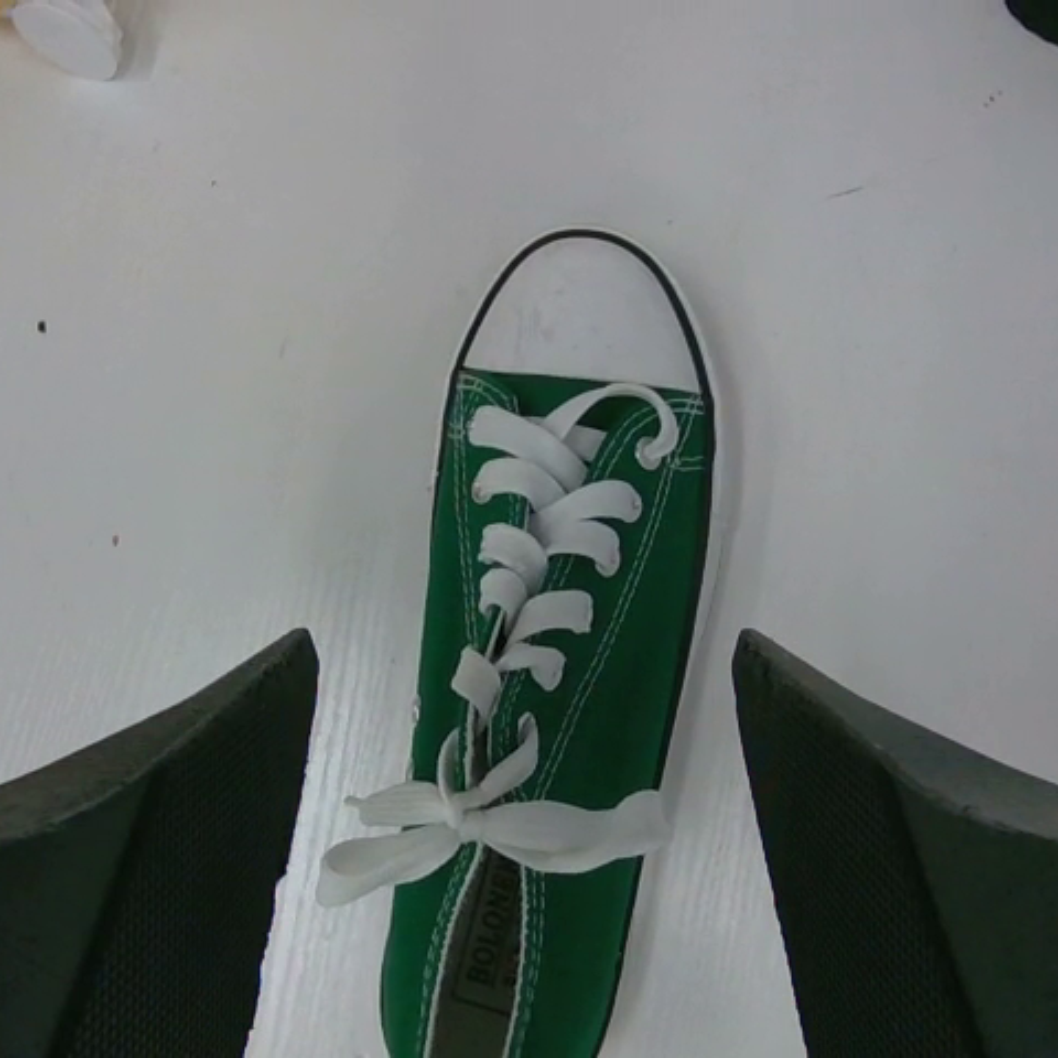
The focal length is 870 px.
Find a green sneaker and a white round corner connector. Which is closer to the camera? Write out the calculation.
Green sneaker: at (571, 501), depth ~ 23.0 cm
White round corner connector: at (78, 34), depth ~ 31.3 cm
Comparison: 23.0 < 31.3
Closer: green sneaker
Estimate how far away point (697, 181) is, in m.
0.30
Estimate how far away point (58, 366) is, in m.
0.31
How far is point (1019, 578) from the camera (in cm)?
27.0
